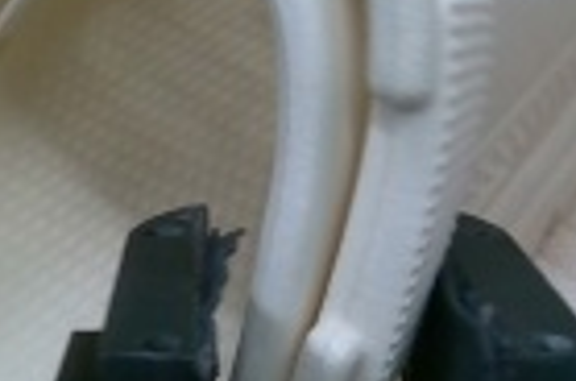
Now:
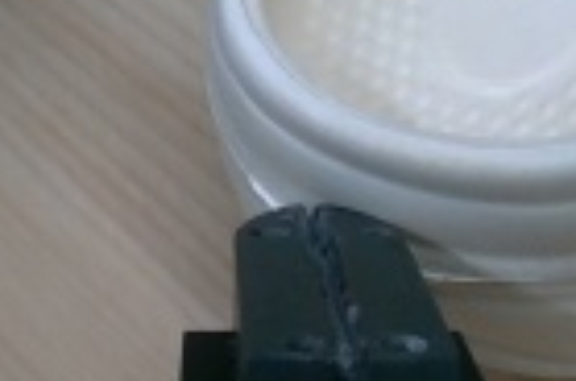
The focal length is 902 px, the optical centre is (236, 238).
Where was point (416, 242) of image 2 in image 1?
hidden
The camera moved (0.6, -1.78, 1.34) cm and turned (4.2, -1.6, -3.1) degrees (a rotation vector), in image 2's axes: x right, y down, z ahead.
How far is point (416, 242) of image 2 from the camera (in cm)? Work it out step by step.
Match in image 1: hidden, so can't triangulate
Depth: about 10.4 cm
